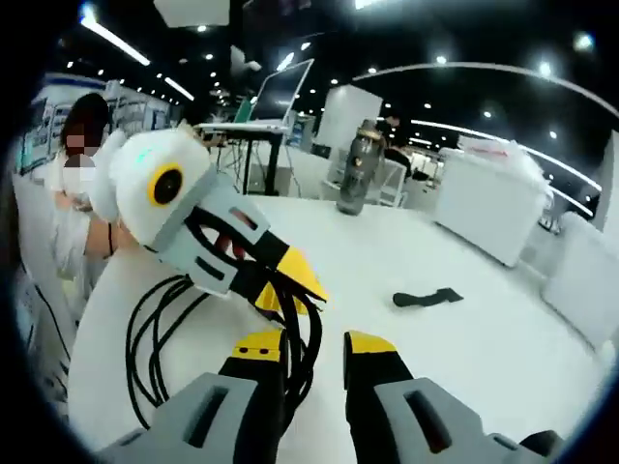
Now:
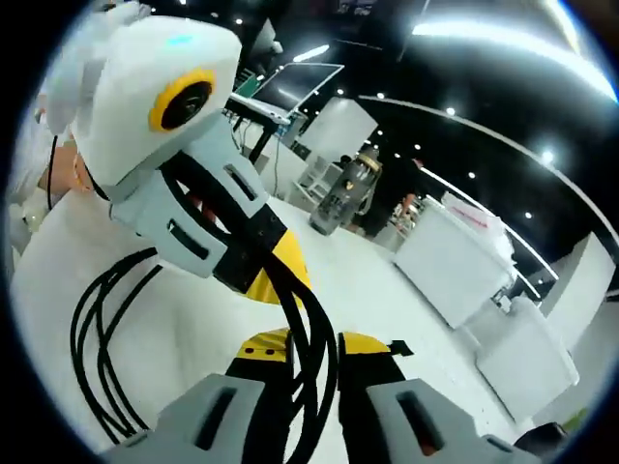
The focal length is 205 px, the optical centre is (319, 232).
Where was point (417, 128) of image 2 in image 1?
[418, 87]
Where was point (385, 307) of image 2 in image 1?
[428, 262]
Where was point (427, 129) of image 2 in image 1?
[426, 85]
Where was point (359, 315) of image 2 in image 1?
[398, 274]
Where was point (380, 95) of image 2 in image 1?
[372, 70]
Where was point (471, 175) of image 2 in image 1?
[487, 114]
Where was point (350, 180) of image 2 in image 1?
[358, 156]
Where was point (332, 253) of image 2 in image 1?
[365, 228]
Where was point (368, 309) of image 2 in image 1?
[409, 267]
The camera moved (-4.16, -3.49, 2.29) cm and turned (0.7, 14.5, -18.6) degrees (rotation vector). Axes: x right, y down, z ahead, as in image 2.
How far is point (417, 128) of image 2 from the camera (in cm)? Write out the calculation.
In image 1: (418, 87)
Lens distortion: too large to triangulate
Depth by eye ≈ 365.7 cm
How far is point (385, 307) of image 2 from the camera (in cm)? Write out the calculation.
In image 1: (428, 262)
Lens distortion: too large to triangulate
Depth by eye ≈ 36.3 cm
